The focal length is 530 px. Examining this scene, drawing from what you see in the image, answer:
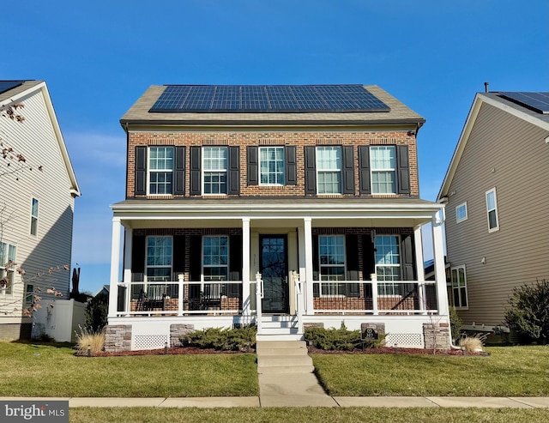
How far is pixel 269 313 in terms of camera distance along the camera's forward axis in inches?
596

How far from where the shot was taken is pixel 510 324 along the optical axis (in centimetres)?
1516

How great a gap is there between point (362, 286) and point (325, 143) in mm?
4283

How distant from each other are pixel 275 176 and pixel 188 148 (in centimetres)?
268

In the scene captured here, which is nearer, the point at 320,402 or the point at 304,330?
the point at 320,402

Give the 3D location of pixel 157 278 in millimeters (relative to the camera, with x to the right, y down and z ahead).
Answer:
(-3334, 1905, 15172)

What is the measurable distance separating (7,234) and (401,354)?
12.5 metres

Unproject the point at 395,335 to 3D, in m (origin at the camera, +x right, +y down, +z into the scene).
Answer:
(3.06, 3.11, 13.41)

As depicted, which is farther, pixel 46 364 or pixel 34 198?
pixel 34 198

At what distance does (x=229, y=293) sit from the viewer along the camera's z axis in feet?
49.0

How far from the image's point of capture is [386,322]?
1339 centimetres

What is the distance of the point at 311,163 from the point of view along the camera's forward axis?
15500 mm

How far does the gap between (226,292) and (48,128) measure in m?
10.7

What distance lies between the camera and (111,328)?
1306cm

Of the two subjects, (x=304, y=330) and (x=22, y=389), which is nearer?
(x=22, y=389)

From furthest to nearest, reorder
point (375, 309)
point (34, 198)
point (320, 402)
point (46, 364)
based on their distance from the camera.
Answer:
point (34, 198) → point (375, 309) → point (46, 364) → point (320, 402)

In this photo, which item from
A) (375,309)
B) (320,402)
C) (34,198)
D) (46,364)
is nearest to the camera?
(320,402)

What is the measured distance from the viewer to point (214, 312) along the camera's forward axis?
1370 cm

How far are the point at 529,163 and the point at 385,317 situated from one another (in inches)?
298

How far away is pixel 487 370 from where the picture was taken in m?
10.4

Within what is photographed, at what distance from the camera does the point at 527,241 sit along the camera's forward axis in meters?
17.0

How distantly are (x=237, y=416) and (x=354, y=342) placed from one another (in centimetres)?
581

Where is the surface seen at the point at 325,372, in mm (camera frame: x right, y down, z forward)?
(966, 3053, 10086)
